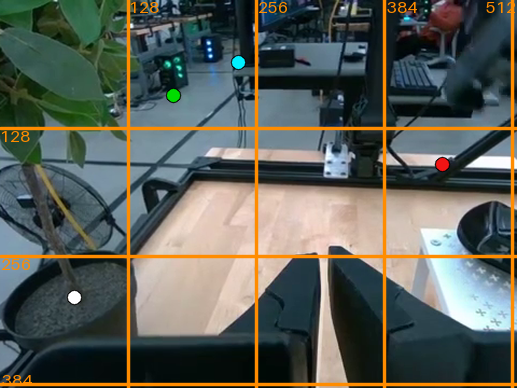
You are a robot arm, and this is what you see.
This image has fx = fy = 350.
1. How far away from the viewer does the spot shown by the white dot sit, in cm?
About 37.4 cm
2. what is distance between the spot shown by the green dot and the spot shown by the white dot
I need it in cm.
About 490.5 cm
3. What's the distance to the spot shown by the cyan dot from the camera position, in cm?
About 116.4 cm
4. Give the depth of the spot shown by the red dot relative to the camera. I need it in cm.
About 65.3 cm
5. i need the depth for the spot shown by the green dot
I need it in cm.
About 495.0 cm
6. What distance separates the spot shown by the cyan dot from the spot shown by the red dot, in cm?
About 76.3 cm
